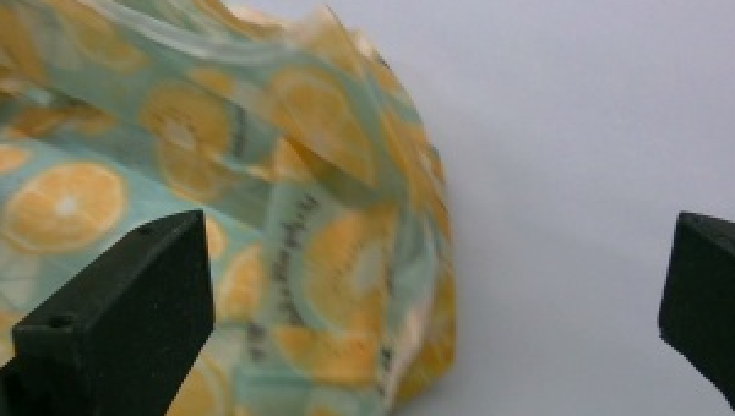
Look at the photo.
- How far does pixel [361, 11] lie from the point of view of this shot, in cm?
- 31.0 centimetres
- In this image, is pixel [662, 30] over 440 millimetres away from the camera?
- no
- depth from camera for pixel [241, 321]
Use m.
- 0.175 metres
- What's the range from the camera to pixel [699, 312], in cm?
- 8.4 centimetres
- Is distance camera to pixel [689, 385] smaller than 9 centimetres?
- no
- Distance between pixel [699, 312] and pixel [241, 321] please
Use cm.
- 13.3 centimetres
